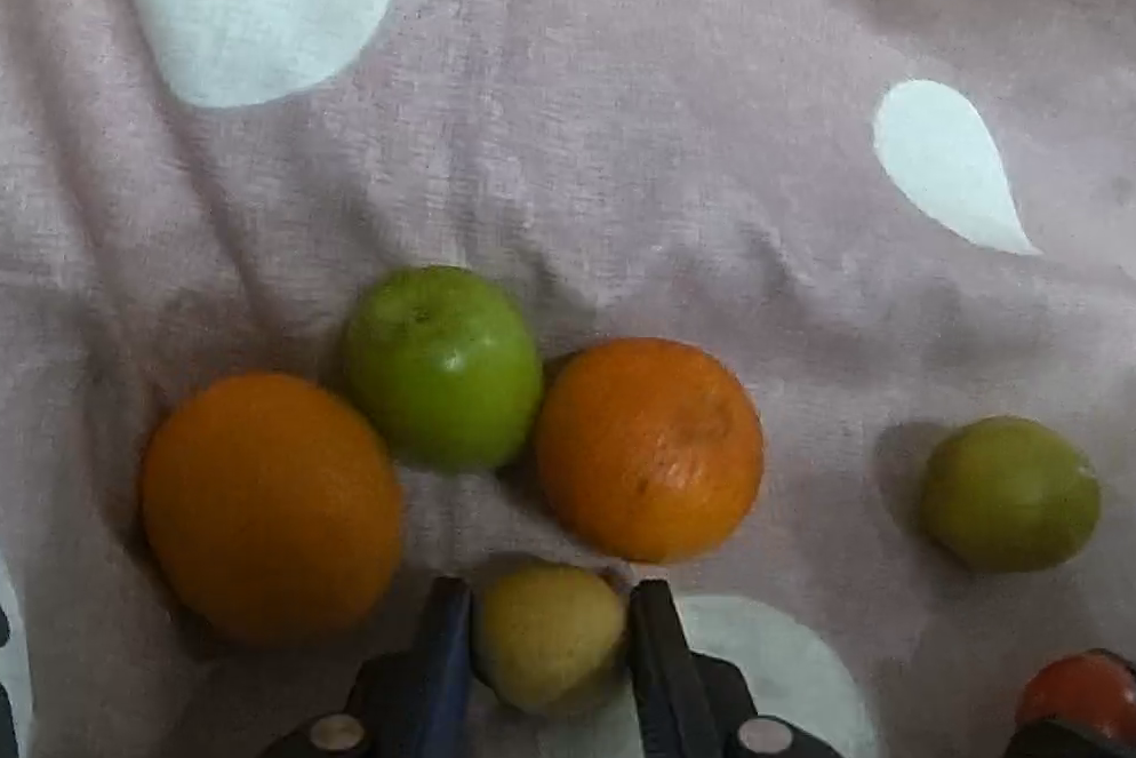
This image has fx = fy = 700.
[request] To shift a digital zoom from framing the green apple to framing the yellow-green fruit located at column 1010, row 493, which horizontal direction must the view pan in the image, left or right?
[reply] right
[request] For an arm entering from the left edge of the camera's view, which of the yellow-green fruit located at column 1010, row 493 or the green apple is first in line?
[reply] the green apple
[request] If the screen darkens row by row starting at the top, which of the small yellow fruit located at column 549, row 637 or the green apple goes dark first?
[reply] the green apple
